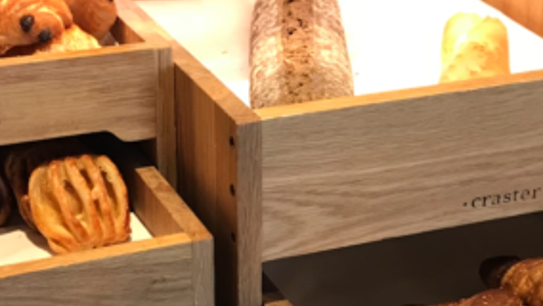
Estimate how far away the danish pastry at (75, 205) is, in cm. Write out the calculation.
Edge pixels: (14, 196), (128, 196)
Physical size ≈ 10.8 cm
Apparent size = 128 − 14 = 114 px
Focal length ≈ 1170 px
Distance from the camera = focal length × physical size ÷ apparent size = 1170 × 10.8 ÷ 114 = 110.8 cm
